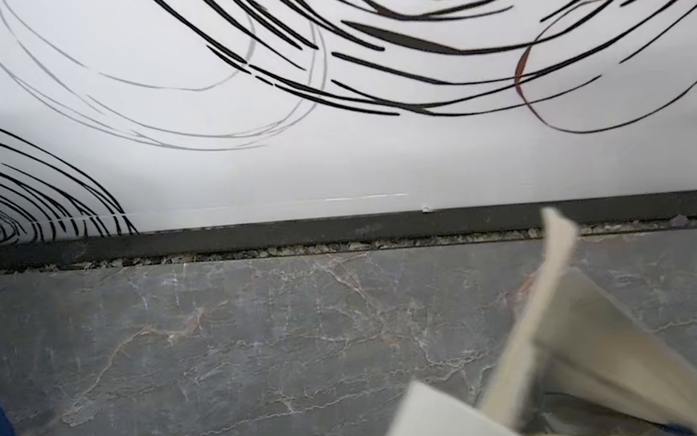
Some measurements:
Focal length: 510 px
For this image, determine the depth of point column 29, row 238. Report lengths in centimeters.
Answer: 53.5 cm, roughly.
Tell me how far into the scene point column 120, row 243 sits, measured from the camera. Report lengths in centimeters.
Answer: 50.6 cm, roughly.
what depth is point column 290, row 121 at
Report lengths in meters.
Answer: Close to 0.370 m.
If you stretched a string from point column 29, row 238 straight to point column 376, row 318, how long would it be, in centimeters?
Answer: It comes to 35.9 cm.
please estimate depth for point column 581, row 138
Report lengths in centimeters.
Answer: I'd say 35.9 cm.
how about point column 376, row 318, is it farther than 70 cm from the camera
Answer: No.
